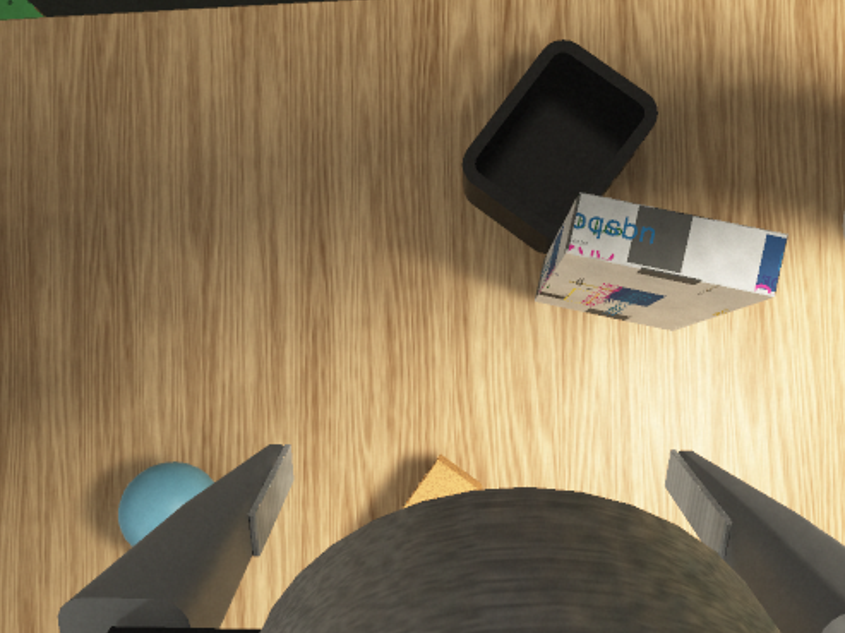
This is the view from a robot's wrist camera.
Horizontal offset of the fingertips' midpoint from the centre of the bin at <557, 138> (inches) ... 7.9
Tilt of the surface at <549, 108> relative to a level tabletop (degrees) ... 0
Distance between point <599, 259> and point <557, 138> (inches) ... 7.4
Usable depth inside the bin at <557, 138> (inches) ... 1.4
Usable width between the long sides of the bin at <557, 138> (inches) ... 2.9
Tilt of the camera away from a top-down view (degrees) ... 9
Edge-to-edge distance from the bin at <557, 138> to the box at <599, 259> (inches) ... 0.2
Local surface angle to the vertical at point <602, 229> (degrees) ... 90
